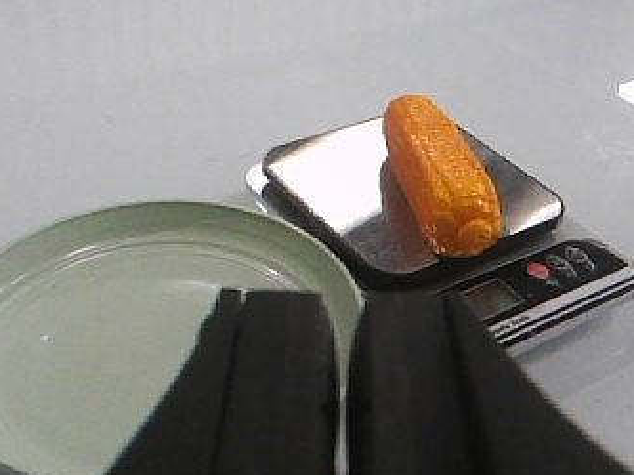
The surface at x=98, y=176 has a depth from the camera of 60.5 cm.
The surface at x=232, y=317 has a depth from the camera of 10.6 cm.
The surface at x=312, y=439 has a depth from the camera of 8.6 cm.
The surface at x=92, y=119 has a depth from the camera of 66.8 cm.
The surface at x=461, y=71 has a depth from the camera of 75.7 cm.
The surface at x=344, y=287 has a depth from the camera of 48.1 cm.
